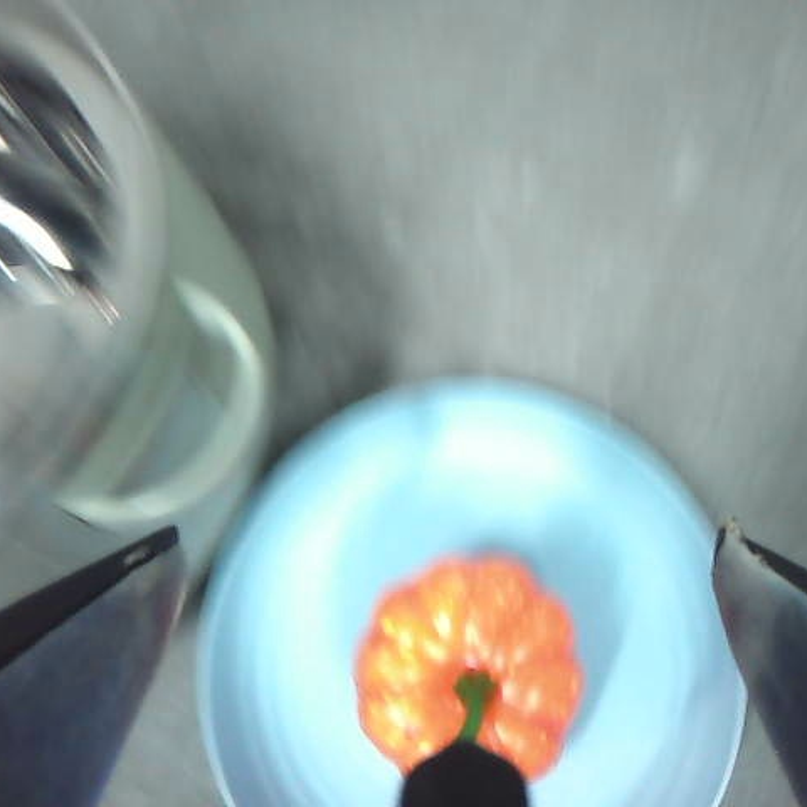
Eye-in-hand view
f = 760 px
If the hand keeps moving straight where it points, how far until the fingertips are level with the blue plate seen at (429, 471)? [cm]
17.8

sideways and vertical correction to aim the gripper at the pumpkin? [cm] Use signs: + is right and down.
(0.5, 9.3)

Estimate how far the lid seen at (29, 192) sits to the left or right of the gripper tips. [cm] Use signs: + is right.
-18.1

